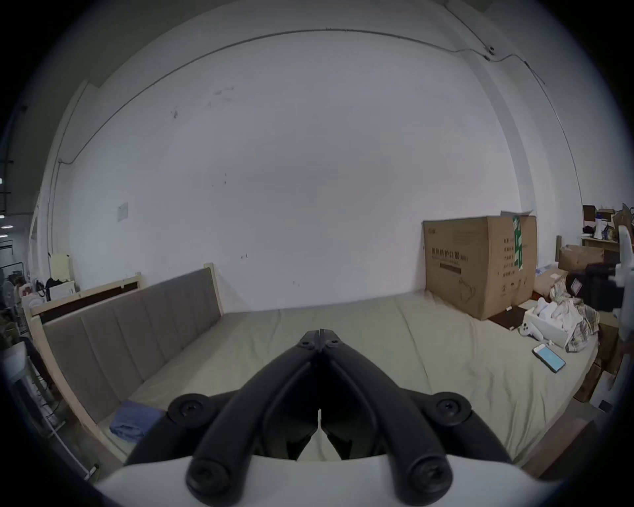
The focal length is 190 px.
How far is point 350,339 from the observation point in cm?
76.1

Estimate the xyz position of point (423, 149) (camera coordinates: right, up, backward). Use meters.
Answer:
(0.794, 0.789, -1.125)

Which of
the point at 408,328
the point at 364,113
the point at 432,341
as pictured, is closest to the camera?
the point at 432,341

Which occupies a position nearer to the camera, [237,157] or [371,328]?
[371,328]

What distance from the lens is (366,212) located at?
1.183m

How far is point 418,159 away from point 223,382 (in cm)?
169.0

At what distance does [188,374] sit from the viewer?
1.726ft

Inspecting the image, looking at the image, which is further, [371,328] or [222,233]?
[222,233]

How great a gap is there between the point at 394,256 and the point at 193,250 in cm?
144.9

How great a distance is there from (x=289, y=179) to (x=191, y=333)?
1111 mm

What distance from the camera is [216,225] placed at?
1.192 meters

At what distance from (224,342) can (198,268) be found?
679mm

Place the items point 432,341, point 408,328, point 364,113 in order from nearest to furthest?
point 432,341 → point 408,328 → point 364,113

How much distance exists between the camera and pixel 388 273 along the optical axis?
4.001ft

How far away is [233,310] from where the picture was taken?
1248mm

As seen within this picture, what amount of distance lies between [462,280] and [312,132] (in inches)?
51.88

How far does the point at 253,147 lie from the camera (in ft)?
3.750

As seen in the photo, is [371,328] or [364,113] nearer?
[371,328]

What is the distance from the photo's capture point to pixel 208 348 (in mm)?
743

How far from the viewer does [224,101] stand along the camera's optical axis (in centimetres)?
109.4

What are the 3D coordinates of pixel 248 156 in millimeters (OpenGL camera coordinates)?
(-484, 686, -1149)

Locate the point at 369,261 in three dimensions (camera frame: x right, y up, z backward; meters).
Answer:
(0.346, -0.046, -1.213)

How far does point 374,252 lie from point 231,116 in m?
1.504
